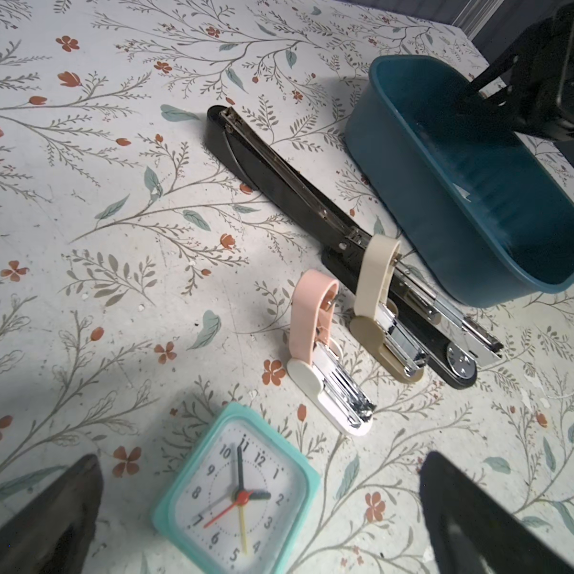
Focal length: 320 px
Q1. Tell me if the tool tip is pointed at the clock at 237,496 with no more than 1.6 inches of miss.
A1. no

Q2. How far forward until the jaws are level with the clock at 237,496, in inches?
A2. 1.3

